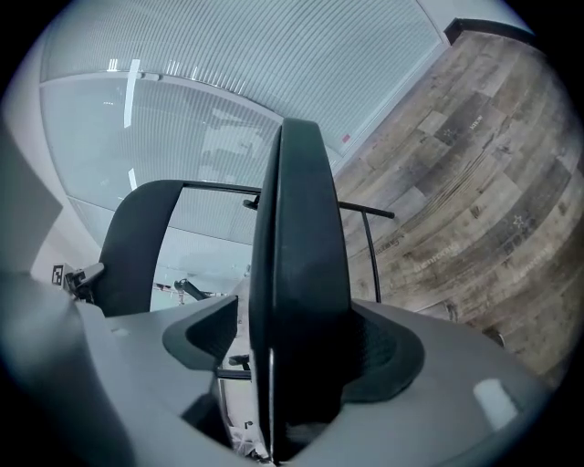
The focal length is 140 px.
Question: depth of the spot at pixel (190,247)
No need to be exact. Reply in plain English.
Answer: The spot at pixel (190,247) sits about 1365 millimetres away.

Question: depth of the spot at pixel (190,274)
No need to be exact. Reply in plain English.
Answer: The spot at pixel (190,274) sits about 1907 millimetres away.

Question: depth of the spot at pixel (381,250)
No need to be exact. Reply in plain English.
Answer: The spot at pixel (381,250) sits about 524 millimetres away.

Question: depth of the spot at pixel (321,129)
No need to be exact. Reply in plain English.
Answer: The spot at pixel (321,129) sits about 655 millimetres away.

